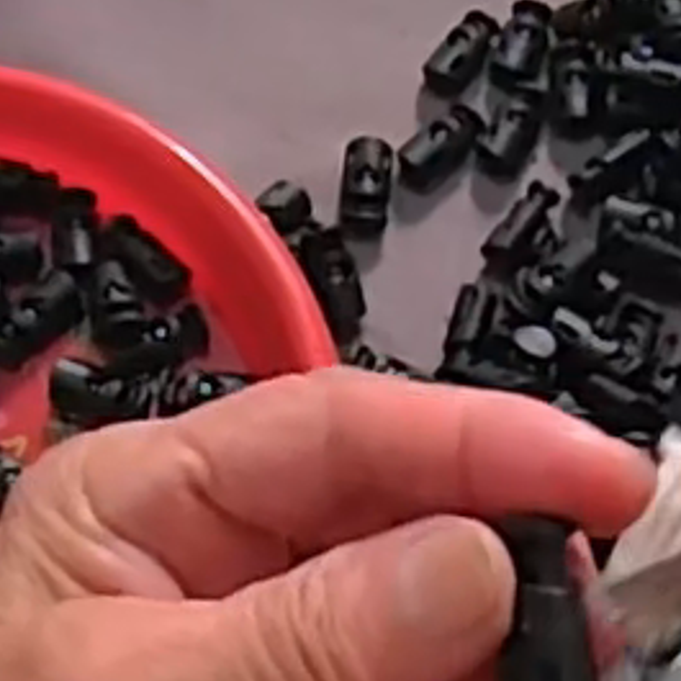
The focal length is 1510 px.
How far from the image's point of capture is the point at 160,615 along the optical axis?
184 millimetres

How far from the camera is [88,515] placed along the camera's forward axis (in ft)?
0.66

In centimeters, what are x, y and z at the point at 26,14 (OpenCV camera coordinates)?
(-9.7, -10.1, 45.9)

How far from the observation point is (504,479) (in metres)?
0.19

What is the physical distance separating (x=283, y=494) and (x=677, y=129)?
0.850 feet

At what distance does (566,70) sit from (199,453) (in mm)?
275

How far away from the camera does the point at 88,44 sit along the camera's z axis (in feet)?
1.49

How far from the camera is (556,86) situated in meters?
0.45

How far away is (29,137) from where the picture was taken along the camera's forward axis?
0.44 meters

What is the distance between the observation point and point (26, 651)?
18.3 centimetres

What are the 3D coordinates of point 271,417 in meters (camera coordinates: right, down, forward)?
(-0.009, 0.010, 0.202)

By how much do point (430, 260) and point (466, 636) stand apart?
0.26 m

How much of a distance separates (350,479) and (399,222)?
246 mm

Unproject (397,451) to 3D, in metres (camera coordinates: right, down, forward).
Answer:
(0.007, 0.014, 0.195)

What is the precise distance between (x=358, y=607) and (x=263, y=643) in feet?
0.04

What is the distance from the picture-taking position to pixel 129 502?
20.1cm

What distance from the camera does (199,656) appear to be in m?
0.18
